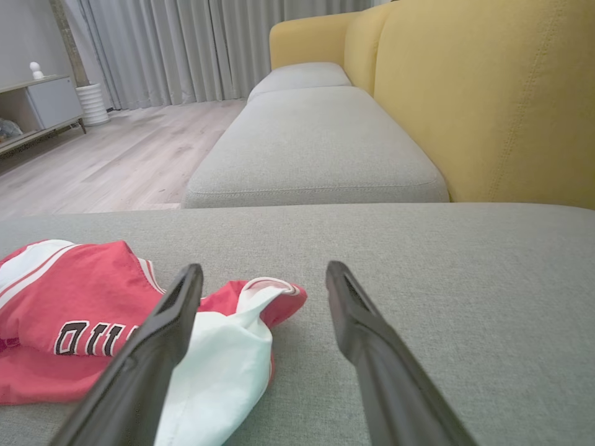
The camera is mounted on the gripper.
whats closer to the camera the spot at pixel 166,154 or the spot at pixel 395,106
The spot at pixel 395,106, by the look of it.

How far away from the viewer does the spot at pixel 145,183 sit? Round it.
Roughly 1.6m from the viewpoint.

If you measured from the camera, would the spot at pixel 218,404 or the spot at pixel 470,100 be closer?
Looks like the spot at pixel 218,404.

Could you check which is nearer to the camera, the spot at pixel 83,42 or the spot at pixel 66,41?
The spot at pixel 66,41, it seems.

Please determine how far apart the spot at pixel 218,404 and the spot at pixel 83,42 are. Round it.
Just about 4.2m.

